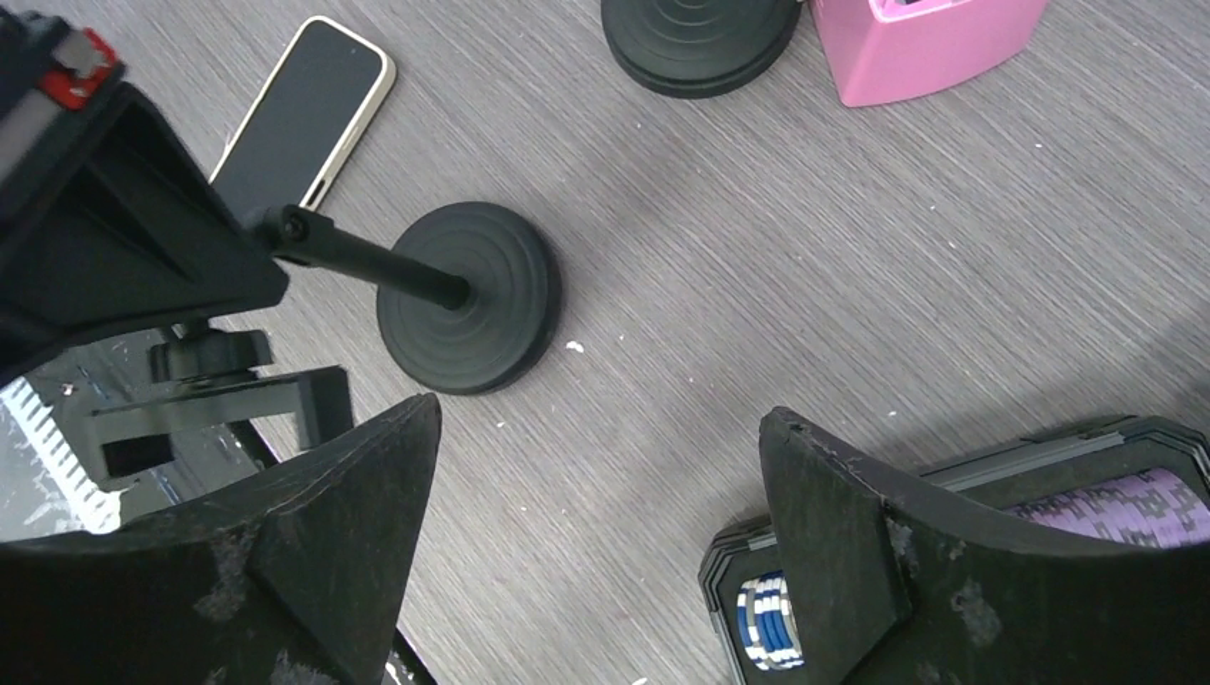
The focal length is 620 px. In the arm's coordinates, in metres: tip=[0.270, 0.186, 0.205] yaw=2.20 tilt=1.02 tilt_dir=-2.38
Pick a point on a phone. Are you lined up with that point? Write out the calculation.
Phone: at (330, 82)
Where the gripper would land, going straight down: (676, 418)
Gap right in the image ~ -0.215 m
Gap up in the image ~ 0.211 m
Image right, in the arm's axes = (cos(yaw), sin(yaw)) = (cos(2.20), sin(2.20)) = (-0.589, 0.808)
Image up, in the arm's axes = (-sin(yaw), cos(yaw)) = (-0.808, -0.589)
Move = gap right * image right + gap up * image up = -0.215 * (-0.589, 0.808) + 0.211 * (-0.808, -0.589) = (-0.044, -0.298) m
Target = tip + move = (0.270, 0.186) + (-0.044, -0.298) = (0.226, -0.112) m
Distance to move = sqrt((-0.044)**2 + (-0.298)**2) = 0.301 m
Lined up (within 0.02 m)? 0.301 >= 0.02, so no
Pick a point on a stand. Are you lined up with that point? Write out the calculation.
Stand: at (695, 49)
Where the gripper would land, going straight down: (676, 418)
Gap right in the image ~ 0.015 m
Gap up in the image ~ 0.198 m
Image right, in the arm's axes = (cos(yaw), sin(yaw)) = (cos(2.20), sin(2.20)) = (-0.589, 0.808)
Image up, in the arm's axes = (-sin(yaw), cos(yaw)) = (-0.808, -0.589)
Move = gap right * image right + gap up * image up = 0.015 * (-0.589, 0.808) + 0.198 * (-0.808, -0.589) = (-0.169, -0.105) m
Target = tip + move = (0.270, 0.186) + (-0.169, -0.105) = (0.101, 0.081) m
Distance to move = sqrt((-0.169)**2 + (-0.105)**2) = 0.199 m
Lined up (within 0.02 m)? 0.199 >= 0.02, so no
